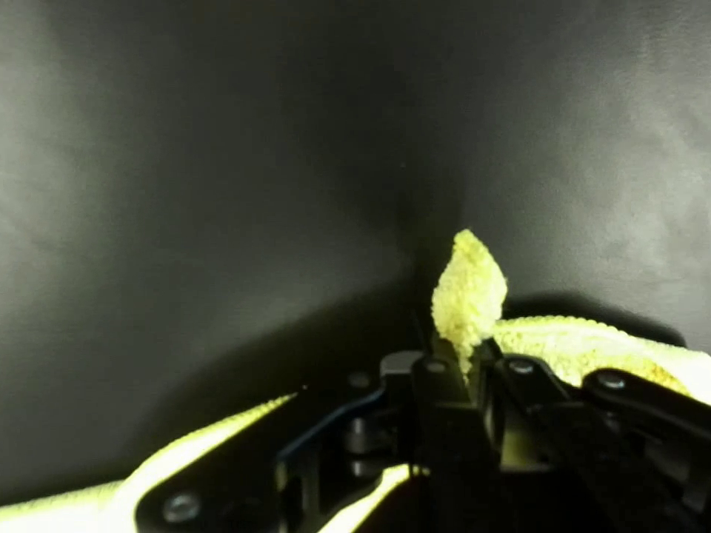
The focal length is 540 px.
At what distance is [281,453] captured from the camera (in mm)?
95

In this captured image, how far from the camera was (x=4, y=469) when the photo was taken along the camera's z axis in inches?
8.56

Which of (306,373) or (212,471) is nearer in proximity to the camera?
(212,471)

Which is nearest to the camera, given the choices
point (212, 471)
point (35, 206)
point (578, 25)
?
point (212, 471)

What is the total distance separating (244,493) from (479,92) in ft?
0.425

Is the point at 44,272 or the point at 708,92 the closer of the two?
the point at 708,92

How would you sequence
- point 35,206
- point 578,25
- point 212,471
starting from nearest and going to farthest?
point 212,471, point 578,25, point 35,206

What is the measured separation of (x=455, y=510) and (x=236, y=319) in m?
0.131

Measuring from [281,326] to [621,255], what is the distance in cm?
11.8

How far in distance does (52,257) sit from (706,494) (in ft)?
0.638

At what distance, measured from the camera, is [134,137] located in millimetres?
170

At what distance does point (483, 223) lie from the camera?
0.179 metres

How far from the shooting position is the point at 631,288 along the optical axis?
0.188 meters

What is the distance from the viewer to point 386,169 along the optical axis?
17.2 centimetres

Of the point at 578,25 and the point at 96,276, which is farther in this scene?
the point at 96,276

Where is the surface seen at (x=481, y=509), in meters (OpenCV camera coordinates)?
(0.017, 0.034, 0.075)

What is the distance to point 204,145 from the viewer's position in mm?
170

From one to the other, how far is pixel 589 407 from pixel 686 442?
0.020 meters

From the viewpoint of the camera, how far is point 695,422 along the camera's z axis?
107 mm

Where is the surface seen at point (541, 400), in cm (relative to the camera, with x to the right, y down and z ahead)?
(3.8, 2.7, 11.1)

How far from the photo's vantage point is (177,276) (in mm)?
187

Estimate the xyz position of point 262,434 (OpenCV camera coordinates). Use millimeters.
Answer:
(-17, 31, 101)

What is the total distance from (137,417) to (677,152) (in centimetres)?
21.0
